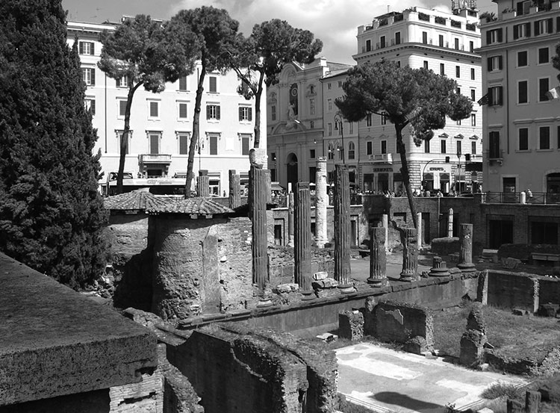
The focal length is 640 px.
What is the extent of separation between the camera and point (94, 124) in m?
44.4

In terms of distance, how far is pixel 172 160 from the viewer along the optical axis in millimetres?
47406

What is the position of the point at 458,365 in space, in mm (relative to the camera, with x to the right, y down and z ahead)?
(4135, 3693, 14953)

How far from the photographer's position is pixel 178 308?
15625 millimetres

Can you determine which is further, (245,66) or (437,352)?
(245,66)

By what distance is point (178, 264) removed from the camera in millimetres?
15695

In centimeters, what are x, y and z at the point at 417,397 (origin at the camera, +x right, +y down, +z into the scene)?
(268, 373, 1258)

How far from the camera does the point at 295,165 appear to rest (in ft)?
210

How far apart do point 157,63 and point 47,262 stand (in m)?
20.1

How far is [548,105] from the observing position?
3922 centimetres

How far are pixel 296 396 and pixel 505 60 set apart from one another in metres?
36.9

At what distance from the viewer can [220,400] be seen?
11133mm

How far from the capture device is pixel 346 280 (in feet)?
70.9

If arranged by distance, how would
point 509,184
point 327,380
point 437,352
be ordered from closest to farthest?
point 327,380 < point 437,352 < point 509,184

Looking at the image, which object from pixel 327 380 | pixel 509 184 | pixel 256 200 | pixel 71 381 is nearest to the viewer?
pixel 71 381

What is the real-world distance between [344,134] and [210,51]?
23602mm

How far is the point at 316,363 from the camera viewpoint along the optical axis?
417 inches

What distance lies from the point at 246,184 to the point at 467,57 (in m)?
23.3

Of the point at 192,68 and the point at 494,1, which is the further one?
the point at 494,1

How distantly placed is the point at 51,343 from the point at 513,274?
22.0 meters

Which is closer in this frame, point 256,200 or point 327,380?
point 327,380

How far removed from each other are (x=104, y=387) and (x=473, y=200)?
124ft

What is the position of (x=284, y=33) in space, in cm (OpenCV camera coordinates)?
(28, -1001, 3738)
